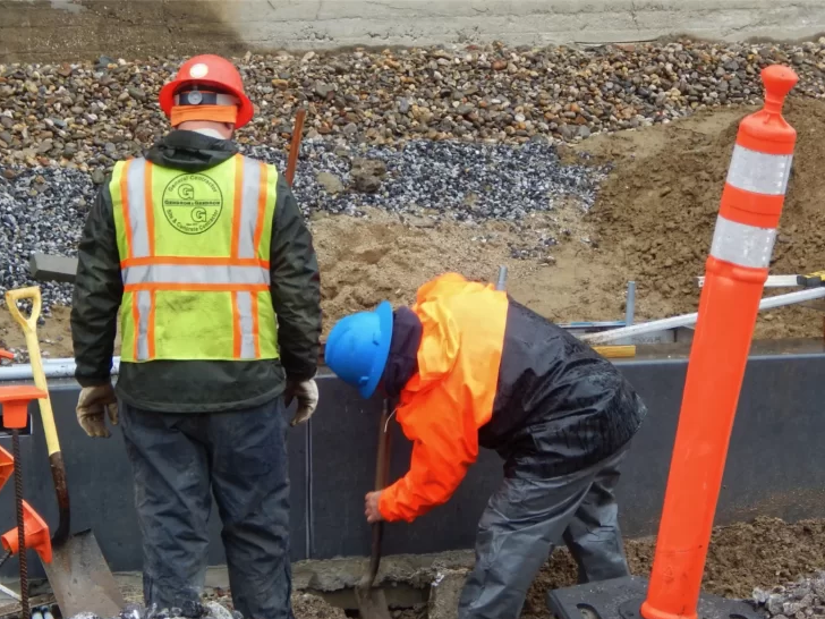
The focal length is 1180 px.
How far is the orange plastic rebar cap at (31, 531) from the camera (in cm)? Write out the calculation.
Opposite edges: (23, 500), (49, 563)
Physical span ~ 25.6 cm
Apparent span = sqrt((49 - 23)**2 + (563 - 500)**2) = 68 px
Depth = focal length * physical span / apparent span = 1180 * 25.6 / 68 = 444.2 cm
